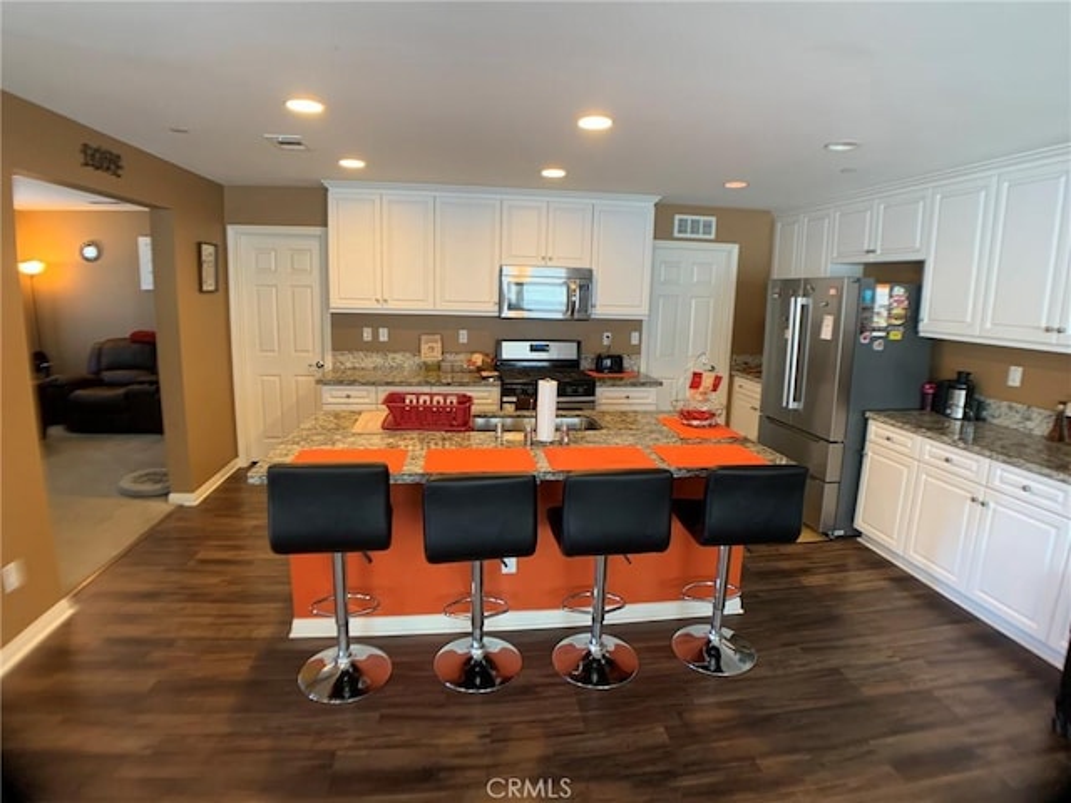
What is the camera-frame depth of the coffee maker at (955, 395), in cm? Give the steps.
Edge pixels: (957, 371), (957, 419)
Real size parallel to the image plane: about 30.5 cm
Size in the image = 419 - 371 = 48 px
Focal length: about 620 px
Depth = focal length * real size / size in the image = 620 * 30.5 / 48 = 394.0 cm
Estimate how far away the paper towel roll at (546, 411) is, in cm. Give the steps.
Edge pixels: (548, 378), (544, 443)
Real size parallel to the image plane: about 31.3 cm
Size in the image = sqrt((548 - 544)^2 + (443 - 378)^2) = 65 px
Depth = focal length * real size / size in the image = 620 * 31.3 / 65 = 298.6 cm
